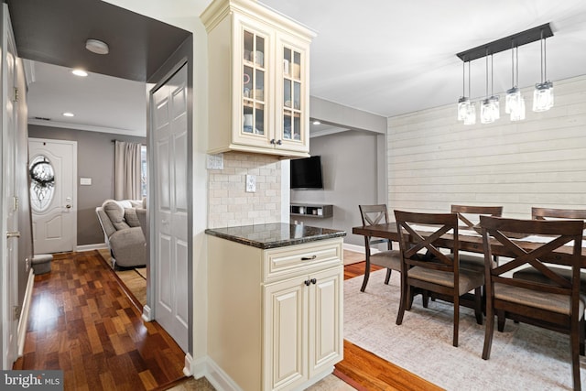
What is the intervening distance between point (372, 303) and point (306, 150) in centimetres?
192

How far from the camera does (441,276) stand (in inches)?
93.0

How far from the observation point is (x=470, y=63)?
3.00m

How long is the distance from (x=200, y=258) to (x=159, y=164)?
3.42 feet

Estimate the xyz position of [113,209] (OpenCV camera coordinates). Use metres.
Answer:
(-2.84, 0.22, 4.53)

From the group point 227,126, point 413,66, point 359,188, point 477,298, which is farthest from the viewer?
point 359,188

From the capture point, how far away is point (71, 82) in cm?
354

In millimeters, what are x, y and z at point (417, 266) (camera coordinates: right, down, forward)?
(1122, 641, 2576)

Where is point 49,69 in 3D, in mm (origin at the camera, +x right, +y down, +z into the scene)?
(-2662, -1383, 3143)

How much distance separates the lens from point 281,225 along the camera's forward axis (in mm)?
2133

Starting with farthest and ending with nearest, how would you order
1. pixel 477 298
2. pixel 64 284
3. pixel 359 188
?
pixel 359 188, pixel 64 284, pixel 477 298

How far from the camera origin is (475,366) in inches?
77.0

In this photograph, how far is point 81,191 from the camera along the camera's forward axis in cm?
575

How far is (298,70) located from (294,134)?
1.46ft

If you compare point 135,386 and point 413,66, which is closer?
point 135,386

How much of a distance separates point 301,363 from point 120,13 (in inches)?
88.6

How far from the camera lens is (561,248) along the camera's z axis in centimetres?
201

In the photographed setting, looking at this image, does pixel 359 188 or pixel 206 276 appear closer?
pixel 206 276

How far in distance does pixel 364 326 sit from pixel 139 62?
2.91 metres

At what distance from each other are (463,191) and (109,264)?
567 centimetres

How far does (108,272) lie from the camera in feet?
13.9

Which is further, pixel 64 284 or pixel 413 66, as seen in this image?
pixel 64 284

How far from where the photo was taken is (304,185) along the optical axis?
654 cm
